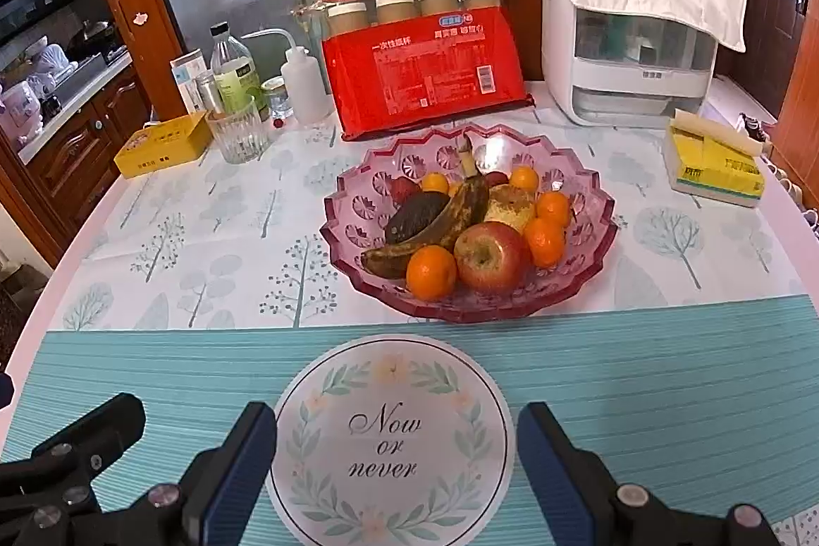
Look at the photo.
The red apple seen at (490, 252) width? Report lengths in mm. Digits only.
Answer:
63
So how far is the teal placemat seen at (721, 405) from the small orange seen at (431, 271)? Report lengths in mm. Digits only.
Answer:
292
